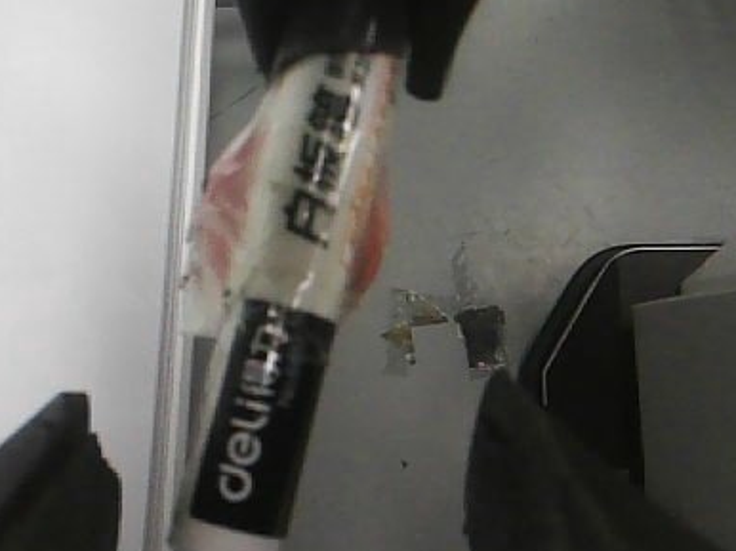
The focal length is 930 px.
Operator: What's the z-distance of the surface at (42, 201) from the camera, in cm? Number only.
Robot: 34.6
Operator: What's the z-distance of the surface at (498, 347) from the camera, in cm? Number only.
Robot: 107.7
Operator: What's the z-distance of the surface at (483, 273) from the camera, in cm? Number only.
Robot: 109.7
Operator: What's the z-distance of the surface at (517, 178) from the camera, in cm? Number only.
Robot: 112.2
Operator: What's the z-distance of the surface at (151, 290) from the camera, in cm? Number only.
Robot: 38.5
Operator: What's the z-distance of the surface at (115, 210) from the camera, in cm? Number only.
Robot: 37.4
